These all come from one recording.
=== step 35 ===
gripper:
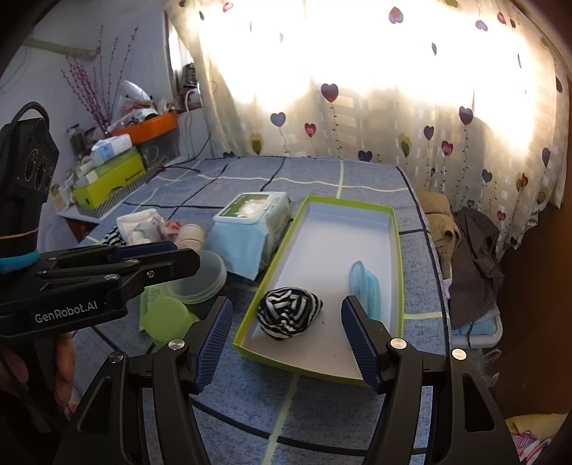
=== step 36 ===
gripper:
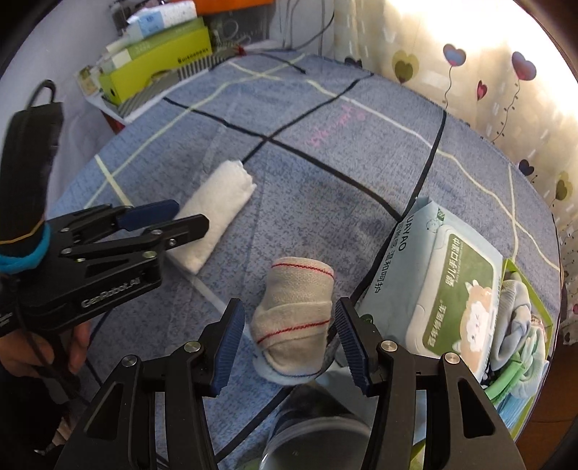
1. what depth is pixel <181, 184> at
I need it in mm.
209 mm.
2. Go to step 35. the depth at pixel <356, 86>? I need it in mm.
497 mm.
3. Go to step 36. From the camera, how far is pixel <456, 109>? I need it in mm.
280 mm.
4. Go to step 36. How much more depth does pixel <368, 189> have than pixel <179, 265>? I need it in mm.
33 mm.
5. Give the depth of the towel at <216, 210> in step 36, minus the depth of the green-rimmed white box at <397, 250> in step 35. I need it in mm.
-92 mm.
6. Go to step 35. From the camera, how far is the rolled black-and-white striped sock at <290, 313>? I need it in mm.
215 mm.
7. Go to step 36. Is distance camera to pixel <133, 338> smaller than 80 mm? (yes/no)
No.
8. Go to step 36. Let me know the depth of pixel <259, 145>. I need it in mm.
224 mm.
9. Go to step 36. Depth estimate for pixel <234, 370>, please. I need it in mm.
142 mm.
